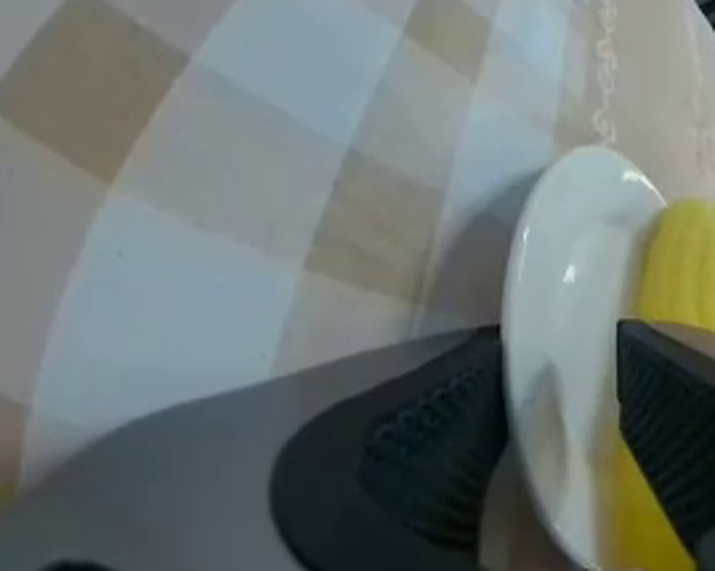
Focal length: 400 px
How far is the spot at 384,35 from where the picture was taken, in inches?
About 4.1 in.

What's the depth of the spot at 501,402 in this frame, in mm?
The camera is 104 mm from the spot at 501,402.

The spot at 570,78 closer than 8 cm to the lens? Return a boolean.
False

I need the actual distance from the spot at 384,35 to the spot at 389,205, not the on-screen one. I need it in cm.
Looks like 4.9 cm.

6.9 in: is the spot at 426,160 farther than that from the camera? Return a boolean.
False

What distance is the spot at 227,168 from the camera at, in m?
0.087 m.

